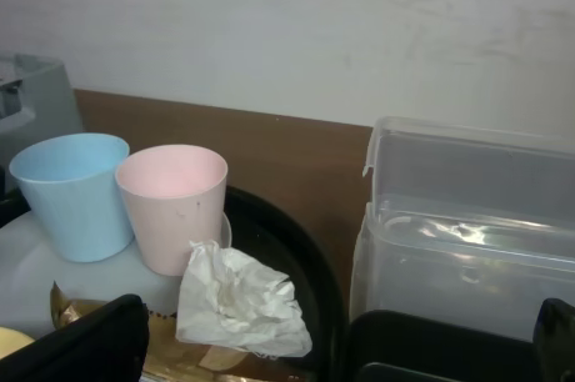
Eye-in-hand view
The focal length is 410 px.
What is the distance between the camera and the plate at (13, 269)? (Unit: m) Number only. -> 0.308
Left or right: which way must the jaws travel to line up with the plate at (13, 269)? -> left
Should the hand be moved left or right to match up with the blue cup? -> left
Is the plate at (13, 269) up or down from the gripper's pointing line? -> down
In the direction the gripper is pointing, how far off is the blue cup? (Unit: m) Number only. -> 0.215
